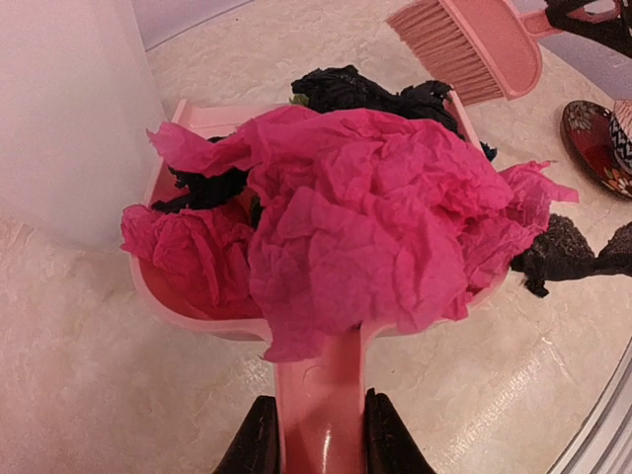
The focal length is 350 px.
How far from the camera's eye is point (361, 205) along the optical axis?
7.8 centimetres

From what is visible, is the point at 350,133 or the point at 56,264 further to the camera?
the point at 56,264

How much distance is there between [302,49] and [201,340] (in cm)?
37.2

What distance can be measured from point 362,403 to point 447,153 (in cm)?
6.5

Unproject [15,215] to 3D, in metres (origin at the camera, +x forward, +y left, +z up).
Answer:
(0.198, 0.233, 0.017)

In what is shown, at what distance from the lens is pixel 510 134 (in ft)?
1.119

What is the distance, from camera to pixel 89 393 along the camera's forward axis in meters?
0.234

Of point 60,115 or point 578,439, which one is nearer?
point 60,115

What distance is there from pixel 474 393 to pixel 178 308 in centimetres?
22.9

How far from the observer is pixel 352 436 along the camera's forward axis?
0.234 ft

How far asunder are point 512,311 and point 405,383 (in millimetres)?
109

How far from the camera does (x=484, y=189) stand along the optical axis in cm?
8.2

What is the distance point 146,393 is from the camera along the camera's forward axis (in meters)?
0.237

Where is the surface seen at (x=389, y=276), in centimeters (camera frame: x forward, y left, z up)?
(7.4, -1.6, -0.8)

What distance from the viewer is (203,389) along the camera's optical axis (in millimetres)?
239

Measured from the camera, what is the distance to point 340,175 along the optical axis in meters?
0.080

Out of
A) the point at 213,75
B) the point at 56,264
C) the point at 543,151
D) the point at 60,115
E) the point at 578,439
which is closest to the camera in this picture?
the point at 60,115
